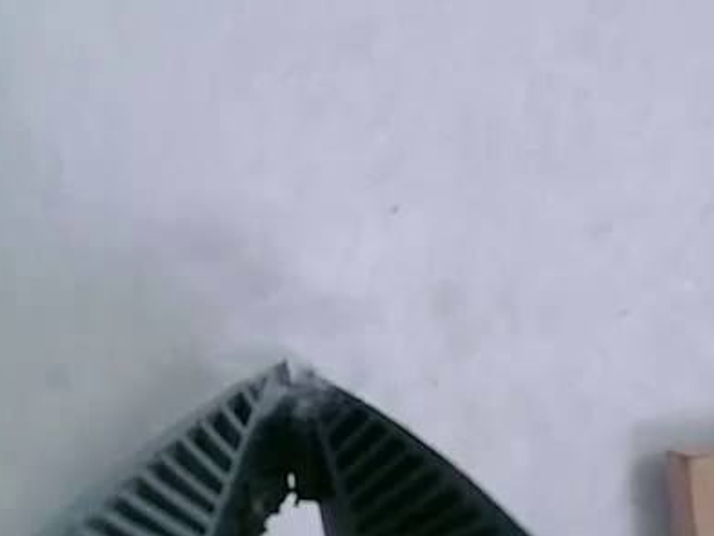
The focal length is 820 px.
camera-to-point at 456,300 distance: 14.3 centimetres
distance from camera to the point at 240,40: 14.2 centimetres
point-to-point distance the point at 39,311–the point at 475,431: 7.7 centimetres
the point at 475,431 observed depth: 14.3 centimetres
